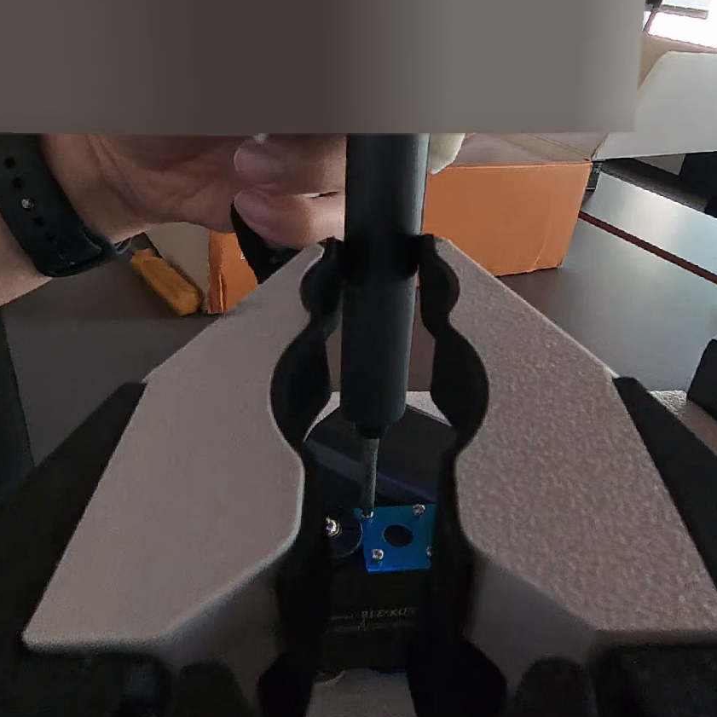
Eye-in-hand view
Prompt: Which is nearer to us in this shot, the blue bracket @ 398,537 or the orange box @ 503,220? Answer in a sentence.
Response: Depth-wise, of the blue bracket @ 398,537 and the orange box @ 503,220, the nearer is the blue bracket.

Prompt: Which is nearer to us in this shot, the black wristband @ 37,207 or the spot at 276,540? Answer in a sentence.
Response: Depth-wise, of the black wristband @ 37,207 and the spot at 276,540, the nearer is the spot at 276,540.

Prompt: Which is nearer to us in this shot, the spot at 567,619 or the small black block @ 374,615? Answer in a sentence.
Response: Depth-wise, of the spot at 567,619 and the small black block @ 374,615, the nearer is the spot at 567,619.

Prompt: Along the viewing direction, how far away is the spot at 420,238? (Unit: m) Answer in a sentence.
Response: From the lens, the spot at 420,238 is about 0.142m away.

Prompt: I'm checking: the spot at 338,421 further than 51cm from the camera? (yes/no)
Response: No.

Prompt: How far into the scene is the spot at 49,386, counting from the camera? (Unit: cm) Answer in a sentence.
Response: The camera sees the spot at 49,386 at a depth of 32.2cm.

